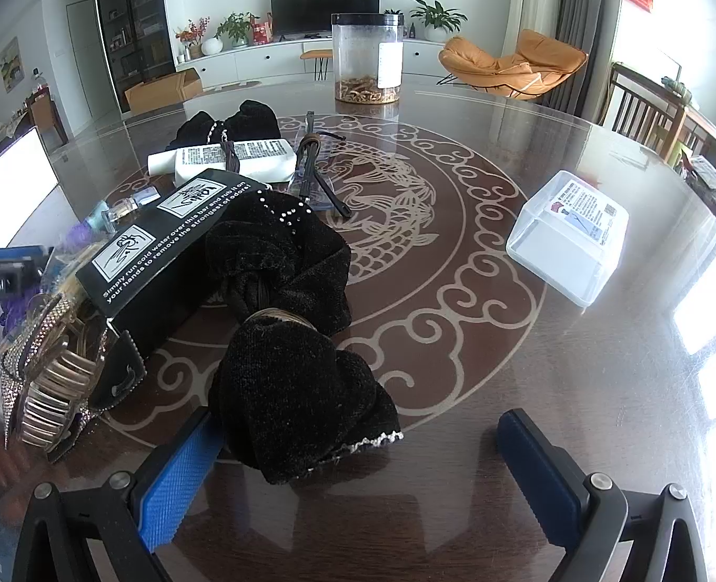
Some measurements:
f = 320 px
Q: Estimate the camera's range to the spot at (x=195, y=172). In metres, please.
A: 0.18
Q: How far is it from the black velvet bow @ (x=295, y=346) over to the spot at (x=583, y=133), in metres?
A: 0.53
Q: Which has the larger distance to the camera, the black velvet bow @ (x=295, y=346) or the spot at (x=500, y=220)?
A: spot at (x=500, y=220)
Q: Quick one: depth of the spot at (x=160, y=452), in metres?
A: 0.07
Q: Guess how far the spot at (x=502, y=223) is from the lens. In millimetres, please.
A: 193
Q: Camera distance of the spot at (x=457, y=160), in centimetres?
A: 25
